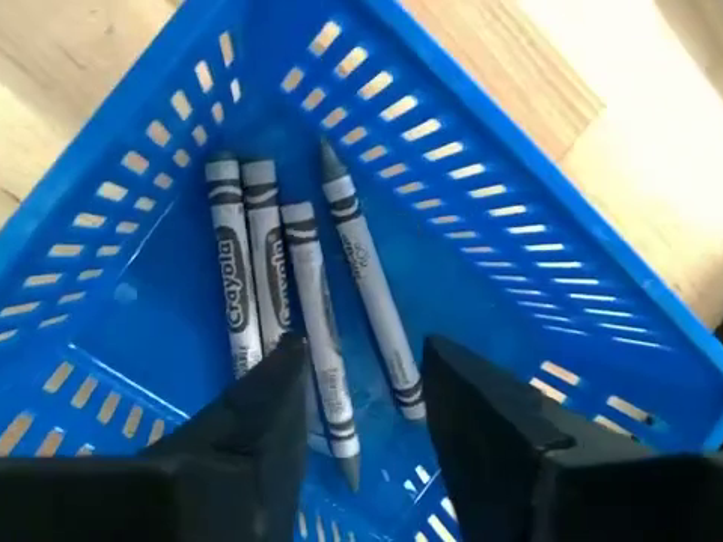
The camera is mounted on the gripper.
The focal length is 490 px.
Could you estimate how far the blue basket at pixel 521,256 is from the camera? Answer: ~130 mm
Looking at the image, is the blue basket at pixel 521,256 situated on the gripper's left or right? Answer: right
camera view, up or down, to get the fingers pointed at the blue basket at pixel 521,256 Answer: up
